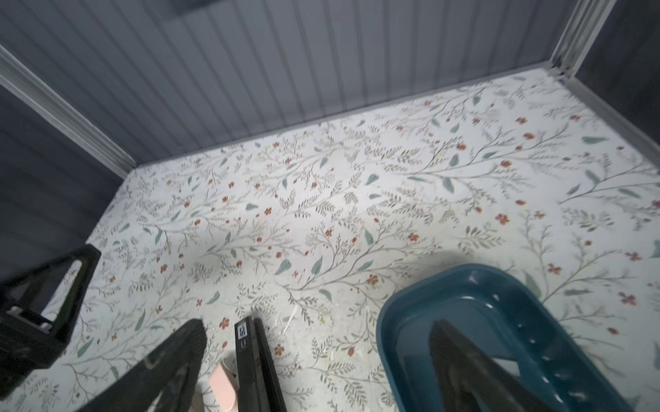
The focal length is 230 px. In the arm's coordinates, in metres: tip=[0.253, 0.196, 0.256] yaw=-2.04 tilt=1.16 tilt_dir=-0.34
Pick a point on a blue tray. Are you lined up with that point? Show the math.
Blue tray: at (392, 321)
Where the gripper would land if it went straight down: (372, 376)
Gap right in the image ≈ 0.035 m
Gap up in the image ≈ 0.050 m
Image right, in the arm's axes = (cos(yaw), sin(yaw)) = (cos(-2.04), sin(-2.04)) = (-0.452, -0.892)
Image up, in the arm's axes = (-sin(yaw), cos(yaw)) = (0.892, -0.452)
Move = gap right × image right + gap up × image up = 0.035 × (-0.452, -0.892) + 0.050 × (0.892, -0.452) = (0.029, -0.054) m
New position = tip + move = (0.253, 0.196) + (0.029, -0.054) = (0.282, 0.142) m
Length of the move = √(0.029² + (-0.054)²) = 0.061 m
Lined up (within 0.02 m)? 0.061 ≥ 0.02, so no
